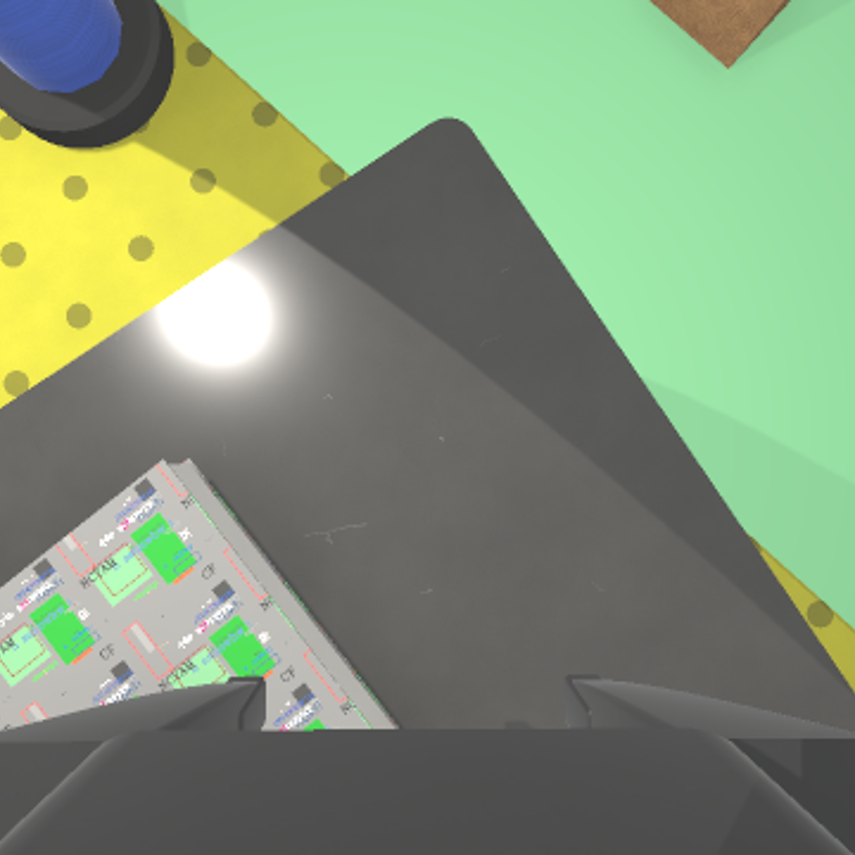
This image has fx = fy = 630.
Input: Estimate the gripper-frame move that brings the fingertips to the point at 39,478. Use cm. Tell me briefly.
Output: 18.1 cm to the left, 4.2 cm up and 16.0 cm forward.
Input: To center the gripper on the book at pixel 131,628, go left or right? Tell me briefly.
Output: My answer: left.
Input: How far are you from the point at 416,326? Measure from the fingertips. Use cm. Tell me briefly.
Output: Estimated at 19.5 cm.
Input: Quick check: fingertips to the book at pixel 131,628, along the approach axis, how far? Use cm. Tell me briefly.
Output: Close to 12.7 cm.
